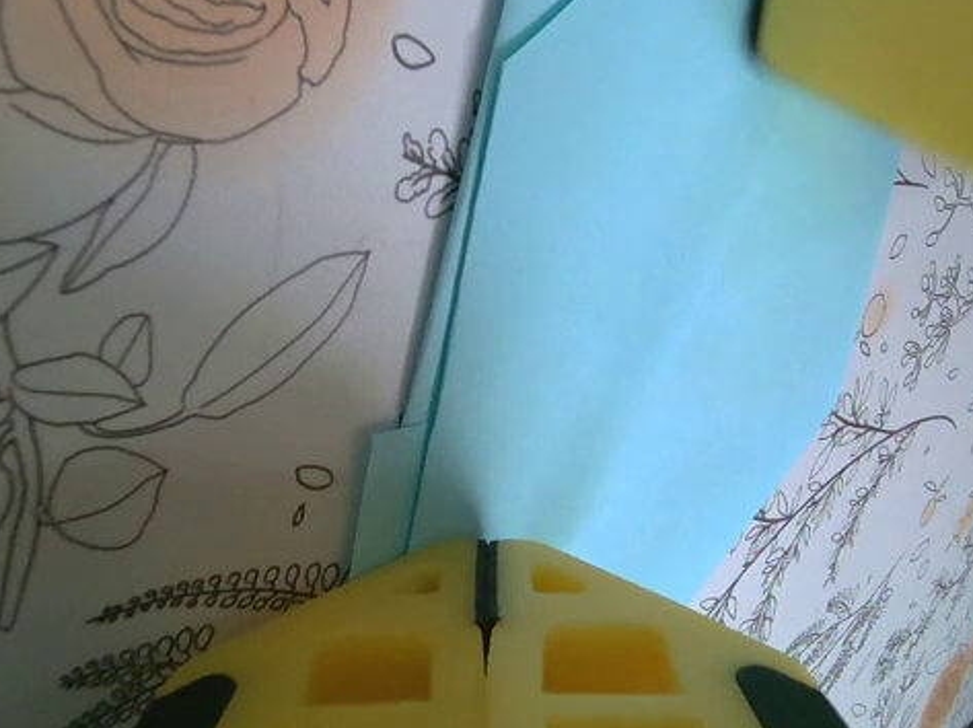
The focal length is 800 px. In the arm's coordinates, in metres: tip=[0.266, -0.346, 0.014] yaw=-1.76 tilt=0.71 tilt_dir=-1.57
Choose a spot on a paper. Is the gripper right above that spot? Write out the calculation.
Paper: pixel (667, 266)
Going straight down, the gripper lands at: (471, 571)
Error right in the image ≈ 0.032 m
Error up in the image ≈ 0.032 m
Image right, in the arm's axes = (cos(yaw), sin(yaw)) = (cos(-1.76), sin(-1.76)) = (-0.188, -0.982)
Image up, in the arm's axes = (-sin(yaw), cos(yaw)) = (0.982, -0.188)
Move = error right · image right + error up · image up = 0.032 · (-0.188, -0.982) + 0.032 · (0.982, -0.188) = (0.025, -0.037) m
Target = tip + move = (0.266, -0.346) + (0.025, -0.037) = (0.291, -0.383) m
Length of the move = √(0.025² + (-0.037)²) = 0.045 m
Lined up (within 0.02 m)? 0.045 ≥ 0.02, so no
